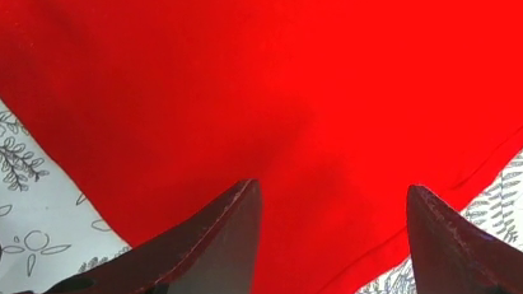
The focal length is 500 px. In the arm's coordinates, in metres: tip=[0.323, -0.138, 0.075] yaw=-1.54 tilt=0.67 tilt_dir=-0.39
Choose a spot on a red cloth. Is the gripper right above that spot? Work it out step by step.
Red cloth: pixel (341, 15)
Spot straight below the gripper: (289, 142)
Offset right in the picture: about 0.021 m
Offset up in the picture: about 0.049 m
Picture right, in the arm's axes = (cos(yaw), sin(yaw)) = (cos(-1.54), sin(-1.54)) = (0.031, -1.000)
Picture up, in the arm's axes = (-sin(yaw), cos(yaw)) = (1.000, 0.031)
Move = offset right * picture right + offset up * picture up = 0.021 * (0.031, -1.000) + 0.049 * (1.000, 0.031) = (0.050, -0.019) m
Goal = tip + move = (0.323, -0.138) + (0.050, -0.019) = (0.373, -0.157) m
Length of the move = sqrt(0.050^2 + (-0.019)^2) = 0.053 m
Lined up (within 0.02 m)? 0.053 >= 0.02, so no
